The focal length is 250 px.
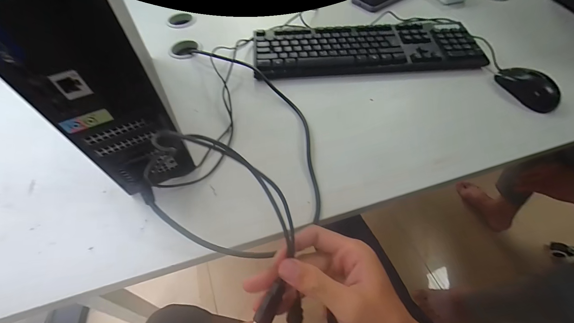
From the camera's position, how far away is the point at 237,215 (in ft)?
1.113

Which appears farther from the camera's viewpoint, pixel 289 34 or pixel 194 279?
pixel 194 279

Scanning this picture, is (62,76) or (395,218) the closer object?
(62,76)

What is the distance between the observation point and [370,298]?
200 mm

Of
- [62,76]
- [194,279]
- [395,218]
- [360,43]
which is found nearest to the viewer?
[62,76]

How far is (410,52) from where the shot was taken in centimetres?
49.1

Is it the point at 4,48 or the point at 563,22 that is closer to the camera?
the point at 4,48

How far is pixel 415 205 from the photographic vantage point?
1151 millimetres

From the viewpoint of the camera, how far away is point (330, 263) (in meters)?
0.230

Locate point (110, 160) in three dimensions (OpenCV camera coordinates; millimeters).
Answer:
(-201, -1, 289)

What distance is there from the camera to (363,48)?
487mm

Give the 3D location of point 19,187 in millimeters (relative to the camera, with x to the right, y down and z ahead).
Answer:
(-376, 36, 358)

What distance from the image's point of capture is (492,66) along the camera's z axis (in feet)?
1.591

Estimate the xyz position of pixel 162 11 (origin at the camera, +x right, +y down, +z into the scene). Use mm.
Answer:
(-294, -356, 603)

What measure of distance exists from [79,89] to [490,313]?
3.502 ft

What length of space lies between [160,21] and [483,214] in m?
1.418

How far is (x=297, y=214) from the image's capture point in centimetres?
33.6

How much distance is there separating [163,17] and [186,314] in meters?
0.686

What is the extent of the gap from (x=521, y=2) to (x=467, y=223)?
0.881 metres

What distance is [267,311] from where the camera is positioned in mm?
199

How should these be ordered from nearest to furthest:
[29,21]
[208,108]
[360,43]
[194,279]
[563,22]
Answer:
[29,21] → [208,108] → [360,43] → [563,22] → [194,279]

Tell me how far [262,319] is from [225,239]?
141 millimetres

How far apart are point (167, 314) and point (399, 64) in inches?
28.28
